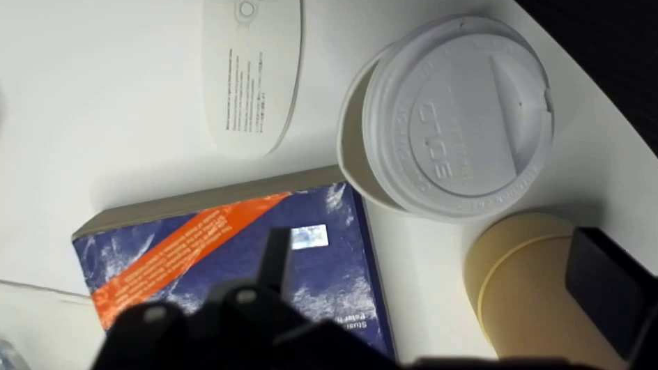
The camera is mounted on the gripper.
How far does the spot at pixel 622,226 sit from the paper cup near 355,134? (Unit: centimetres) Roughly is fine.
roughly 24 cm

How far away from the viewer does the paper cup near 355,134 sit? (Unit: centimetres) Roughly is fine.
roughly 23 cm

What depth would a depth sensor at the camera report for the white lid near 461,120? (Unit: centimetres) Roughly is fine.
roughly 21 cm

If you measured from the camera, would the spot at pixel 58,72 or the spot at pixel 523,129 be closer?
the spot at pixel 523,129

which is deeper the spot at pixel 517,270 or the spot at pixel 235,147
the spot at pixel 235,147

